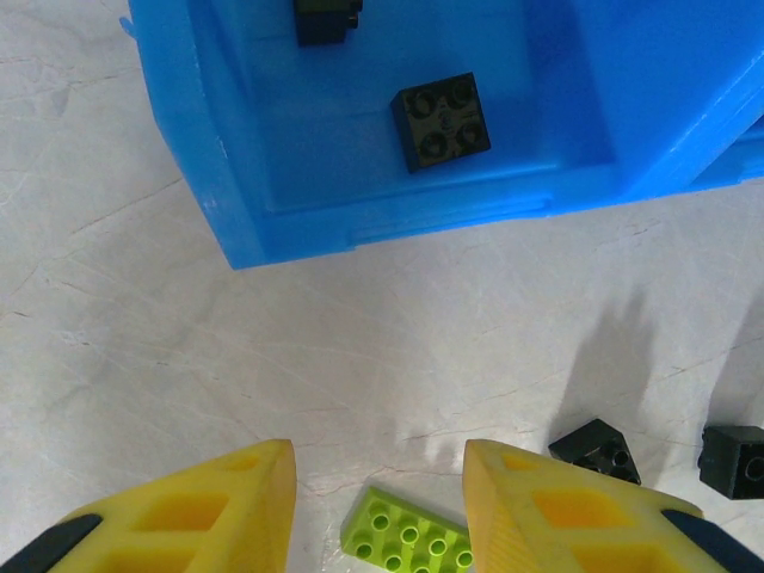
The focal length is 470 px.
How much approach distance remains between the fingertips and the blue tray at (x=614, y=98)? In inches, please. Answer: Roughly 4.3 in
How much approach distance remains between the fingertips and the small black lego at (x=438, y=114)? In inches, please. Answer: Roughly 5.3 in
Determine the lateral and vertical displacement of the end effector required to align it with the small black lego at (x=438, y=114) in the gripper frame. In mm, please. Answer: 25 mm to the right and 53 mm up
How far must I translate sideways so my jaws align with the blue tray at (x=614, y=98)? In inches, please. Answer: 3.3 in to the right
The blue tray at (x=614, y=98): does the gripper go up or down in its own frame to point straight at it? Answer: Up
